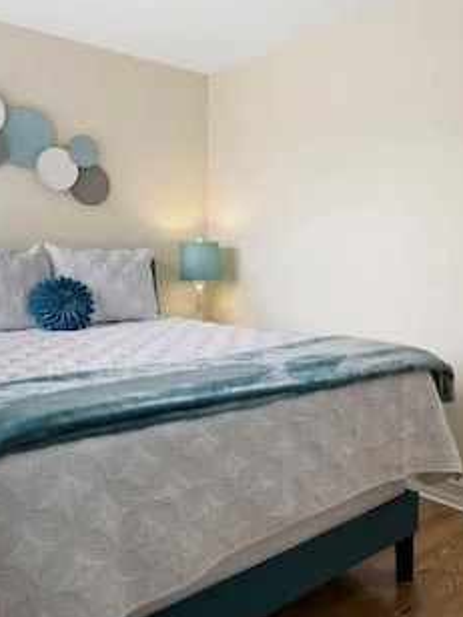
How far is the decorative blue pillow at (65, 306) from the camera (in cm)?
286.1
